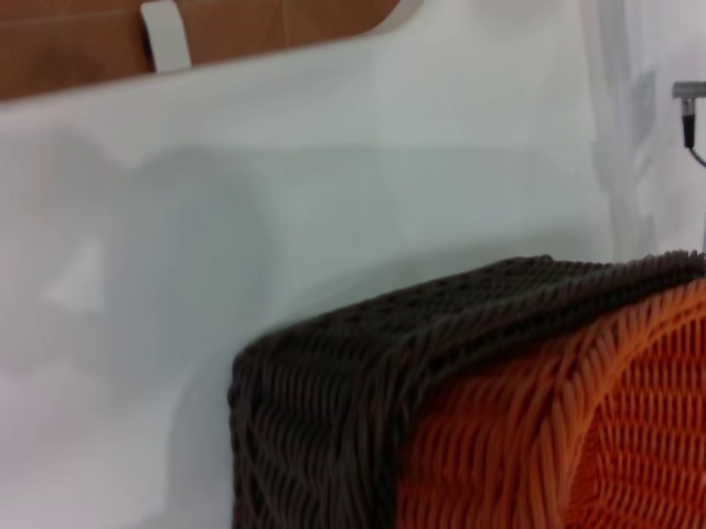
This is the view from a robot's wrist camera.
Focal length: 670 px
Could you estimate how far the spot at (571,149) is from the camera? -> It's about 42.9 cm away.
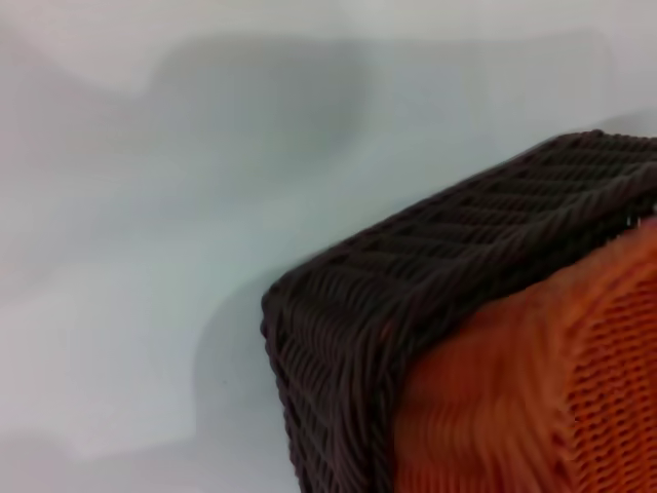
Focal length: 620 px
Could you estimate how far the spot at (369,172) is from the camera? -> It's about 28.4 cm away.
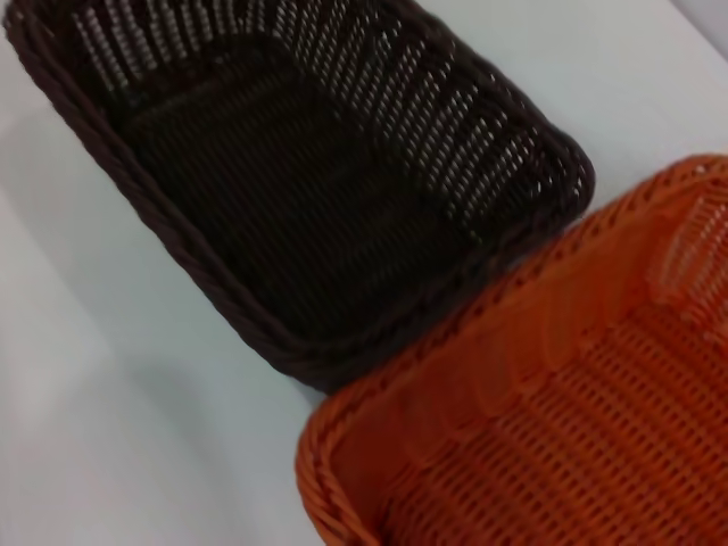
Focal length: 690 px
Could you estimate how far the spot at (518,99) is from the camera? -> It's about 38.2 cm away.
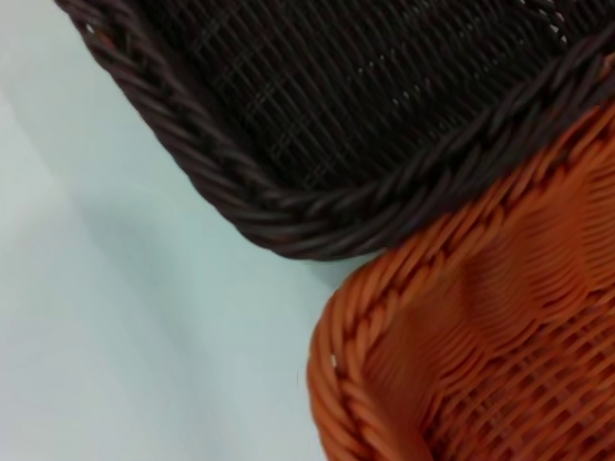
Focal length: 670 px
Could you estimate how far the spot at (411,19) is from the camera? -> It's about 29.5 cm away.
